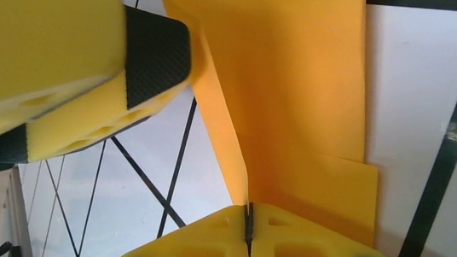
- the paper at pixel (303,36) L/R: Right.
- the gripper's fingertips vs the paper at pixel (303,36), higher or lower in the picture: Lower.
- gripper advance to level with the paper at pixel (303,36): 2.9 cm.
